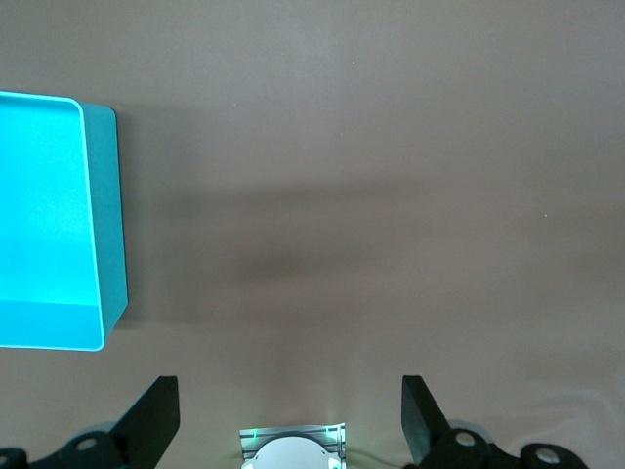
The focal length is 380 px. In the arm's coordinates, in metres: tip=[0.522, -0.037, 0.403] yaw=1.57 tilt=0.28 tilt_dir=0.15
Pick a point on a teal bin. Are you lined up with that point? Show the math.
Teal bin: pixel (110, 214)
Going straight down, the gripper lands at: (295, 181)
Error right in the image ≈ -0.247 m
Error up in the image ≈ -0.027 m
Image right, in the arm's axes = (cos(yaw), sin(yaw)) = (cos(1.57), sin(1.57)) = (0.001, 1.000)
Image up, in the arm's axes = (-sin(yaw), cos(yaw)) = (-1.000, 0.001)
Move = error right × image right + error up × image up = -0.247 × (0.001, 1.000) + (-0.027) × (-1.000, 0.001) = (0.027, -0.247) m
Goal = tip + move = (0.522, -0.037) + (0.027, -0.247) = (0.549, -0.284) m
Distance to move = √(0.027² + (-0.247)²) = 0.248 m
Lined up (within 0.02 m)? 0.248 ≥ 0.02, so no
